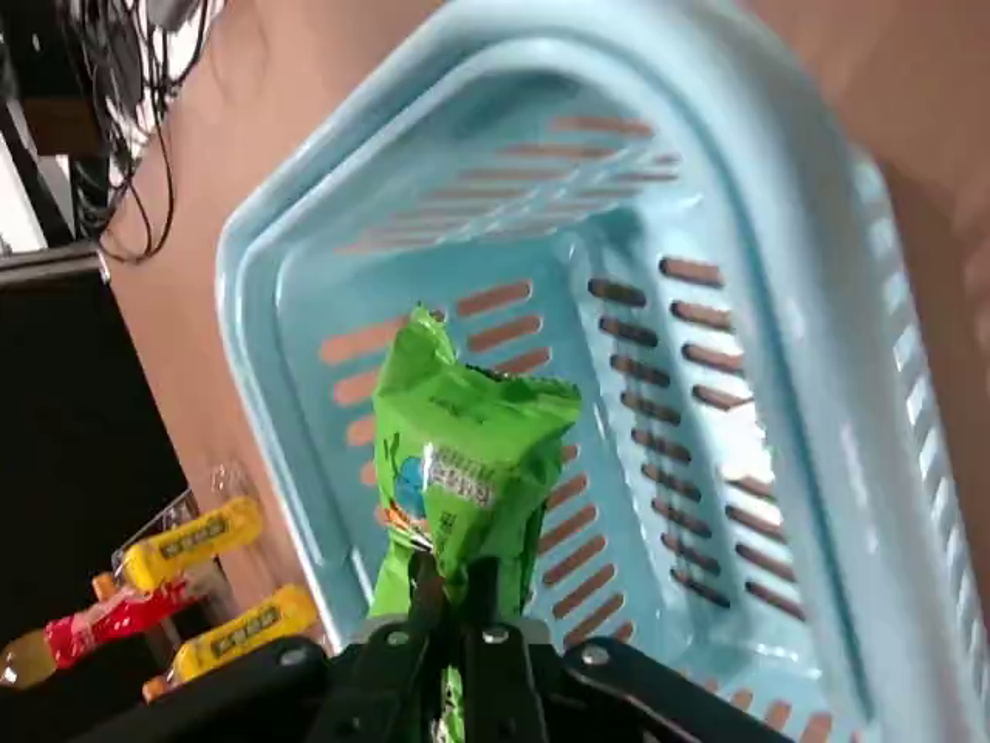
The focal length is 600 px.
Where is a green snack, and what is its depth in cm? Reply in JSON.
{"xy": [469, 445], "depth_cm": 13.6}
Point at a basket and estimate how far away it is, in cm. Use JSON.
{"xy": [634, 212], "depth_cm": 28.9}
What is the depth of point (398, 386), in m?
0.15
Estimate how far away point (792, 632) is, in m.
0.31
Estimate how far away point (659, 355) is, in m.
0.31
